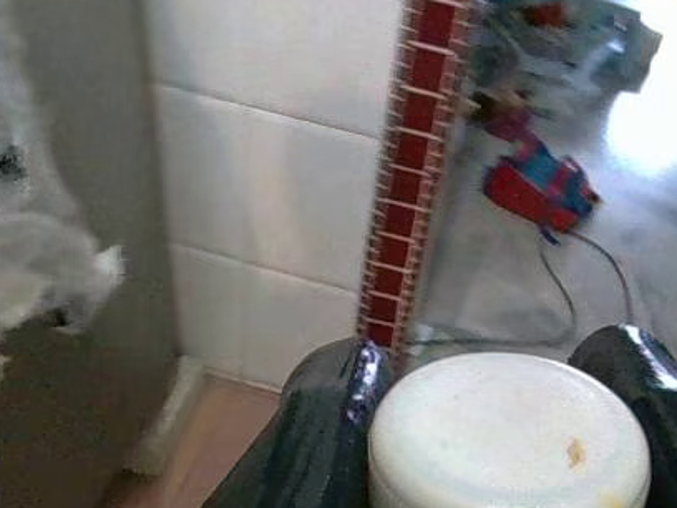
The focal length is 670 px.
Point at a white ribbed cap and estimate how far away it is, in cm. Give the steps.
Position in the image: (511, 460)
Edges: (370, 491), (646, 491)
Apparent size = 646 − 370 = 276 px
Actual size ≈ 2.7 cm
Depth = focal length × actual size / apparent size = 670 × 2.7 / 276 = 6.6 cm
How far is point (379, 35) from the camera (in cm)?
74.4
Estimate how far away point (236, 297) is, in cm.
99.8
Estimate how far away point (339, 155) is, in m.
0.837
